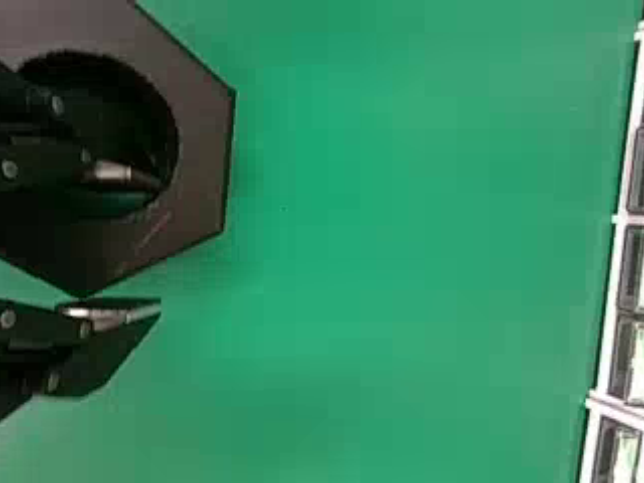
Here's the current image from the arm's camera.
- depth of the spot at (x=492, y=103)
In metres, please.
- about 0.293 meters
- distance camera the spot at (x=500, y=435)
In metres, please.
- about 0.329 meters
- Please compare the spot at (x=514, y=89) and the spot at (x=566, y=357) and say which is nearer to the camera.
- the spot at (x=514, y=89)
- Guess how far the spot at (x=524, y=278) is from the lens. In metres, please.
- about 0.326 meters
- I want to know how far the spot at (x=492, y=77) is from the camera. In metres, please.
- about 0.292 meters
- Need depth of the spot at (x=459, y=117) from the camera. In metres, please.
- about 0.282 meters
